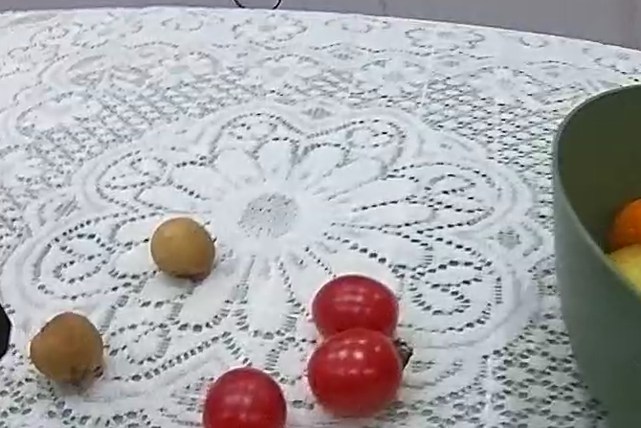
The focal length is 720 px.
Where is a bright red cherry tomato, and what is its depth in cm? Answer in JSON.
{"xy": [244, 405], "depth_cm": 22.7}
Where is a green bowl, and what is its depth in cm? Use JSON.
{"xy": [615, 340], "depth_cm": 19.5}
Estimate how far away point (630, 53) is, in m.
0.51
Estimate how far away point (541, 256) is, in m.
0.32
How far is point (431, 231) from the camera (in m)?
0.33
